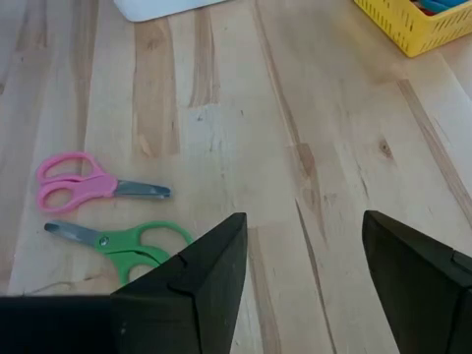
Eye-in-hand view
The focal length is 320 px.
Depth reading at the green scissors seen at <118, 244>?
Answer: Approximately 23.8 centimeters
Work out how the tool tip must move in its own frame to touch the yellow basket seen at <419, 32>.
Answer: 11.0 centimeters to the right, 7.4 centimeters up, 21.1 centimeters forward
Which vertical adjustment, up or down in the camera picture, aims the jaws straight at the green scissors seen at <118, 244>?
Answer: Down
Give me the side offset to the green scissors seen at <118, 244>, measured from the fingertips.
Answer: 13.3 centimeters to the left
